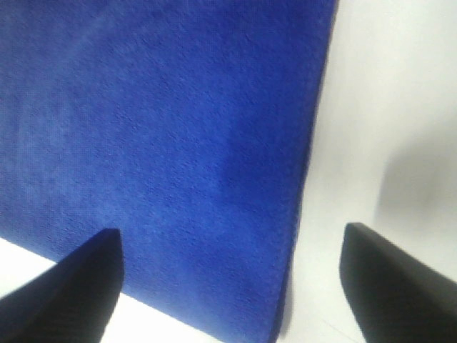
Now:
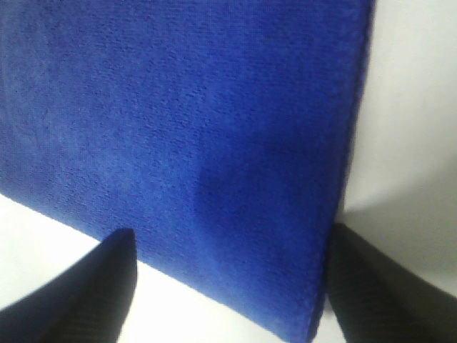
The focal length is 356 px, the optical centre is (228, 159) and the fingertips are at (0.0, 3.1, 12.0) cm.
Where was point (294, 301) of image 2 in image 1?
[257, 322]
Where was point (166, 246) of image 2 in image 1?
[152, 282]
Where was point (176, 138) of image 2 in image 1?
[169, 195]
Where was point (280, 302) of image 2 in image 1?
[246, 323]
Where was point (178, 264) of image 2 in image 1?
[162, 297]
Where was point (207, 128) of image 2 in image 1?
[195, 189]
